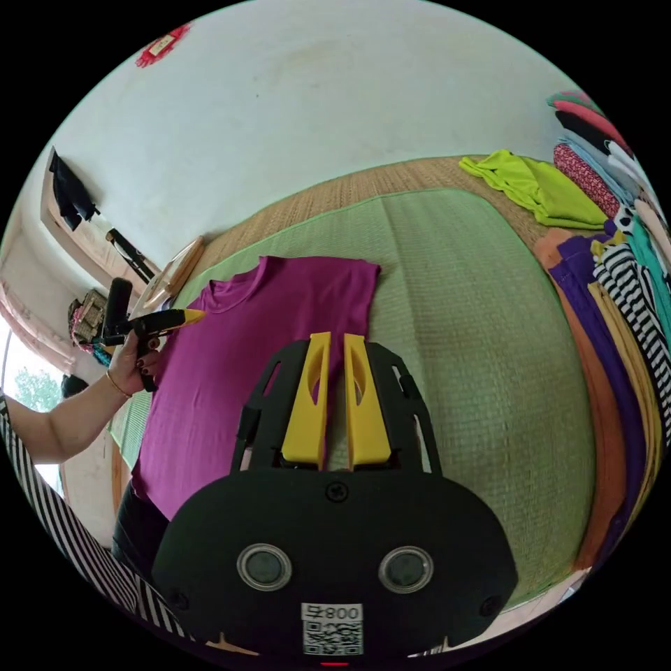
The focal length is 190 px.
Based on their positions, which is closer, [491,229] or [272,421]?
[272,421]

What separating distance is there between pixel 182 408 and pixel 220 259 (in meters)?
0.49

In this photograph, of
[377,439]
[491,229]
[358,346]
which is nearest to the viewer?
[377,439]

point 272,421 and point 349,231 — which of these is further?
point 349,231

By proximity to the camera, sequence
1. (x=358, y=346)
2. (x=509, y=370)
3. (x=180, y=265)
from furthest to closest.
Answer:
(x=180, y=265), (x=509, y=370), (x=358, y=346)

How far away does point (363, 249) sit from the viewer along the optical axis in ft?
1.00

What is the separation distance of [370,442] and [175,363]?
52.3 cm

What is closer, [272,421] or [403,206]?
[272,421]

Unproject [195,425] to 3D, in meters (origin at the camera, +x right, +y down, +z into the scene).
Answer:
(-0.247, 0.147, 0.266)

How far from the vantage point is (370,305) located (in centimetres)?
24.6

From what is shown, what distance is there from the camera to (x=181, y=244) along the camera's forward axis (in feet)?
2.45

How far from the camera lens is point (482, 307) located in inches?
7.40

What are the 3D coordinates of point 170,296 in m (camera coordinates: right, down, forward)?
(-0.661, -0.173, 0.590)

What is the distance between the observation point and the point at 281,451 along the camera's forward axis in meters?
0.06

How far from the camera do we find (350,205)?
397 mm

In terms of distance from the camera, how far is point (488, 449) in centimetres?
12.7

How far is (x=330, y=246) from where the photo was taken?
0.35 metres

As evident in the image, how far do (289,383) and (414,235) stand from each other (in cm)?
30.8

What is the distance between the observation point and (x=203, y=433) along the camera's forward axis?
0.25 meters

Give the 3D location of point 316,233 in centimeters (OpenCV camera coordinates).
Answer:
(-4.7, -23.1, 38.8)

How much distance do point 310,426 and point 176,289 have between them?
847mm

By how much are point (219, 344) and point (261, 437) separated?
339 mm

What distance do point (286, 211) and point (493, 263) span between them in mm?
568
